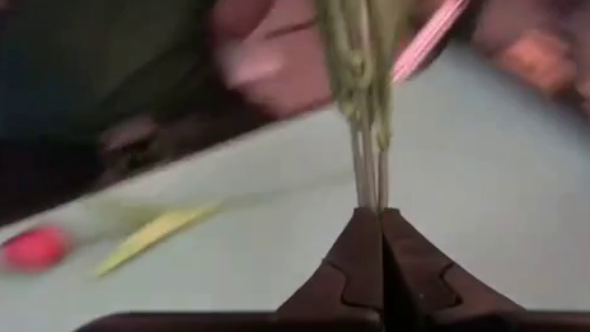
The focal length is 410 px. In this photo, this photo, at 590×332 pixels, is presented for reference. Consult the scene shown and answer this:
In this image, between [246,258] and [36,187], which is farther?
[36,187]

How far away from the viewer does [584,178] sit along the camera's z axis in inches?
15.60

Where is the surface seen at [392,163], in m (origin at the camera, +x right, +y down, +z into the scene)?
(0.104, -0.003, 0.430)

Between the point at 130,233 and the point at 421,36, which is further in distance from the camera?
the point at 421,36

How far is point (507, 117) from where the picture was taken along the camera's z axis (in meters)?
0.463

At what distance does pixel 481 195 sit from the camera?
392 mm

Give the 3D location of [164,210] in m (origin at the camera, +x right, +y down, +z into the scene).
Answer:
(-0.119, 0.041, 0.397)

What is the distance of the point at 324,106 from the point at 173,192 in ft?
0.678

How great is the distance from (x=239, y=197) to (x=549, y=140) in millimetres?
347

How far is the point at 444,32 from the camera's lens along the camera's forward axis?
525 millimetres

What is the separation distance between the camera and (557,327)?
33 mm

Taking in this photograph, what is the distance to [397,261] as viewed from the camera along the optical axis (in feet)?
0.249

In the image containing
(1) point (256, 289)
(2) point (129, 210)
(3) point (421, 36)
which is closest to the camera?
(1) point (256, 289)

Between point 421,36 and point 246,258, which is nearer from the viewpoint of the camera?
point 246,258

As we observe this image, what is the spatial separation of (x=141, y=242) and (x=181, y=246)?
0.033 m

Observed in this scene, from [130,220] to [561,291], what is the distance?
38.1 cm

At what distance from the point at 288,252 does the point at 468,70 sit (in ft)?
1.168

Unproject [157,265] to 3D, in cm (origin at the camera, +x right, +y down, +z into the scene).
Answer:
(-11.4, 8.3, 36.0)

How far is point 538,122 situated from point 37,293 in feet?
1.708

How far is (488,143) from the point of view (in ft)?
1.442

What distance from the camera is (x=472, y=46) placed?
55.0 cm

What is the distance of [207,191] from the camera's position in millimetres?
416

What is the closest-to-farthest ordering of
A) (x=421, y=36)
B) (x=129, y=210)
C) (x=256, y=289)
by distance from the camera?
1. (x=256, y=289)
2. (x=129, y=210)
3. (x=421, y=36)
